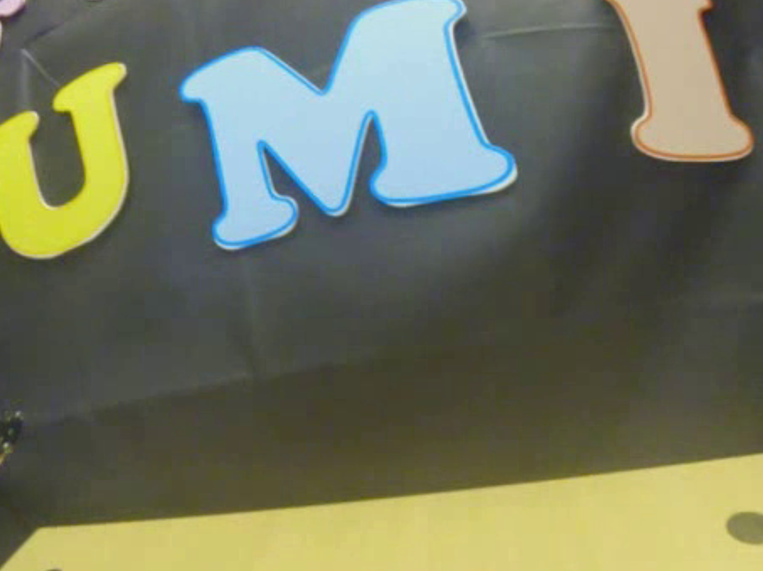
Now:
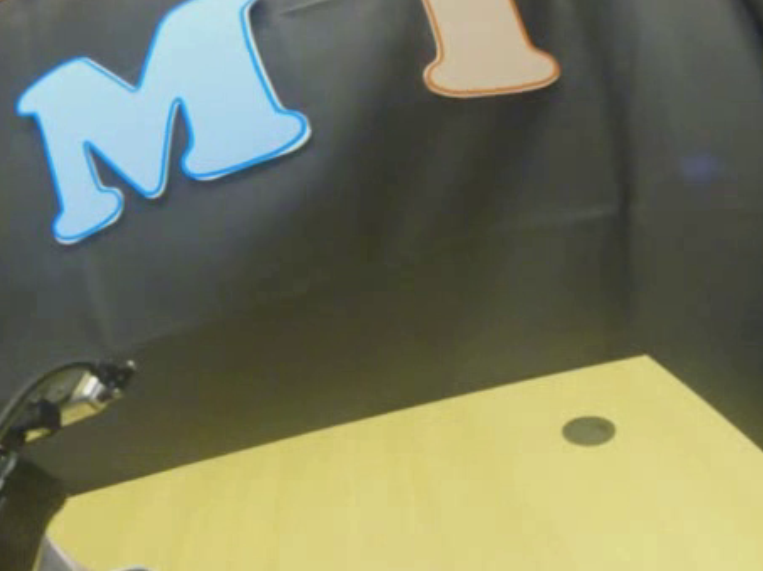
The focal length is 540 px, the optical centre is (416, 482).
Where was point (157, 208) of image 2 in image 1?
[336, 227]
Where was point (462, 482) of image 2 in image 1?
[628, 566]
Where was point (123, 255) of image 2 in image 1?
[290, 271]
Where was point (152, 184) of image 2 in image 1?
[334, 201]
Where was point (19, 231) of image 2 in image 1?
[172, 227]
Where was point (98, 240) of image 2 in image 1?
[263, 250]
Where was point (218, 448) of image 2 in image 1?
[357, 489]
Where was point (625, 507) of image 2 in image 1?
out of view
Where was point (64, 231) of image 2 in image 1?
[226, 235]
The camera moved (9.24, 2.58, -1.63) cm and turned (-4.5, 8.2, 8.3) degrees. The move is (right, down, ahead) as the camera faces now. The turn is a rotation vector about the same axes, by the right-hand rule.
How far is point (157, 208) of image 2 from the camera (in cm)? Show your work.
Match in image 1: (336, 227)
Lens distortion: too large to triangulate
Depth by eye: about 51.1 cm
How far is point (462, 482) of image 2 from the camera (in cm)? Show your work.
Match in image 1: (628, 566)
Lens distortion: too large to triangulate
Depth by eye: about 51.8 cm
